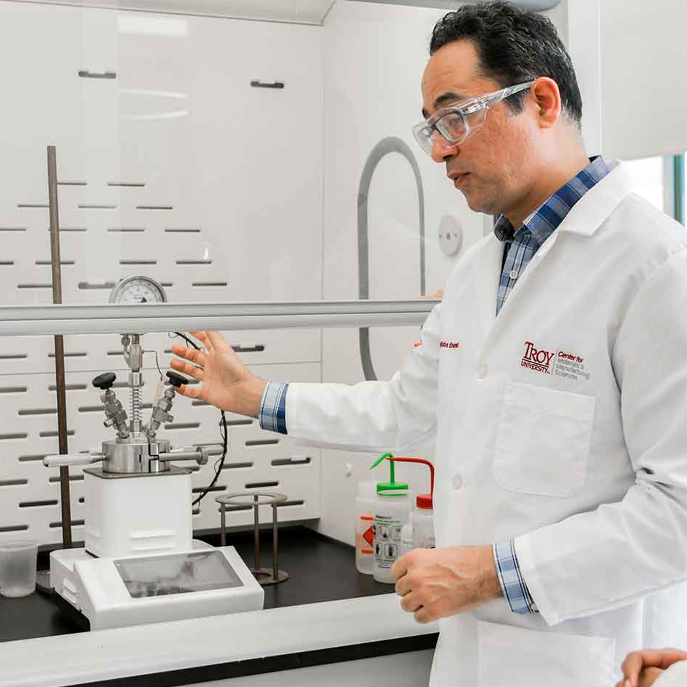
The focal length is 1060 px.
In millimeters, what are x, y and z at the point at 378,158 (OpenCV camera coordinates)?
(68, -357, 2055)

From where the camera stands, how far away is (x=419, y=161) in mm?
2072

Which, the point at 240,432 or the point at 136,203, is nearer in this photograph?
the point at 136,203

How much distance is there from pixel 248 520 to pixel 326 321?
54cm

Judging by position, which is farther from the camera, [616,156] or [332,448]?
[616,156]

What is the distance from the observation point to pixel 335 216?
6.59 ft

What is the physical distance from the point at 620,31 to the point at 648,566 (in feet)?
12.2

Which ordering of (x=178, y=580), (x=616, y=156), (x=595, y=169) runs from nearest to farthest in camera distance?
(x=595, y=169)
(x=178, y=580)
(x=616, y=156)

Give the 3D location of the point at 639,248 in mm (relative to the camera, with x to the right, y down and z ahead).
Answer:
(405, -129, 1465)

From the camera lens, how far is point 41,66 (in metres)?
1.78

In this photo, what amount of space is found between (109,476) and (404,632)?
595 mm

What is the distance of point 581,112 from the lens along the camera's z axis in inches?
65.8

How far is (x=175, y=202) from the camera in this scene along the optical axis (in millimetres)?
1865

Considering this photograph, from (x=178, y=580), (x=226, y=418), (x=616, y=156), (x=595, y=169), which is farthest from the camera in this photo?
(x=616, y=156)

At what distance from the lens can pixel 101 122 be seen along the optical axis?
180 centimetres

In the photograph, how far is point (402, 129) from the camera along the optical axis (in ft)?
6.79

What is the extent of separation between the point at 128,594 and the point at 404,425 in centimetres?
56

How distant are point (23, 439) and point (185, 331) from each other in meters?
0.49

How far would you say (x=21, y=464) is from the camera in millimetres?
2116

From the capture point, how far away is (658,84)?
445cm

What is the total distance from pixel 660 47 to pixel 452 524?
340 centimetres

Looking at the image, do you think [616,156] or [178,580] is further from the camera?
[616,156]

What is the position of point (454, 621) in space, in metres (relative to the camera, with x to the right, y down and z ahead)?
(0.17, 0.41, 1.57)
